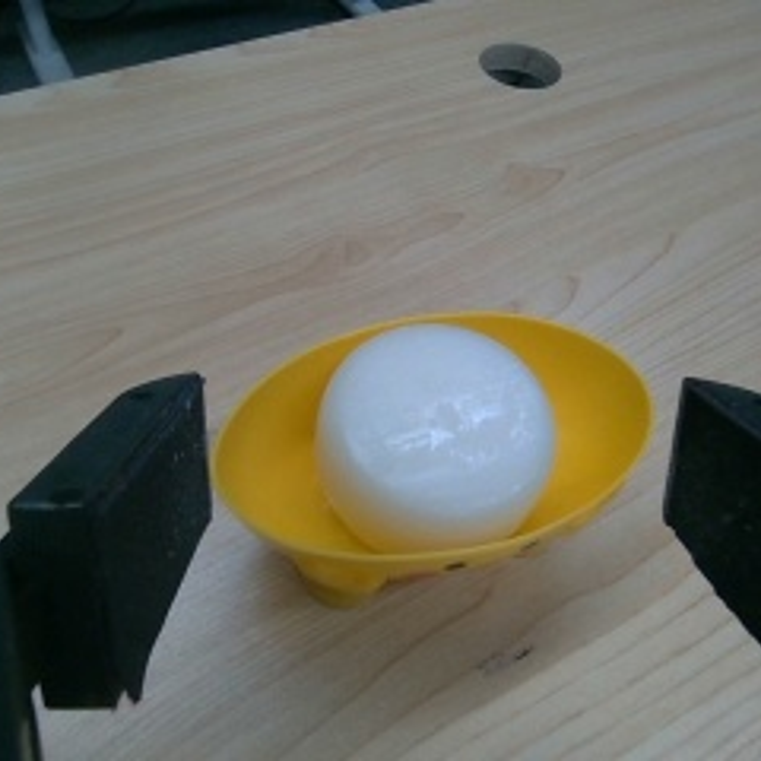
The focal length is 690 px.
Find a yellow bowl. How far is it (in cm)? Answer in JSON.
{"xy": [264, 477], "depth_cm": 19.5}
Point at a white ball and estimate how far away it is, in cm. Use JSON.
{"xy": [432, 445], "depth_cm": 17.5}
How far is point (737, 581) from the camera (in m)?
0.09
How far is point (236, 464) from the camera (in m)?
0.19
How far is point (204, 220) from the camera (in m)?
0.31
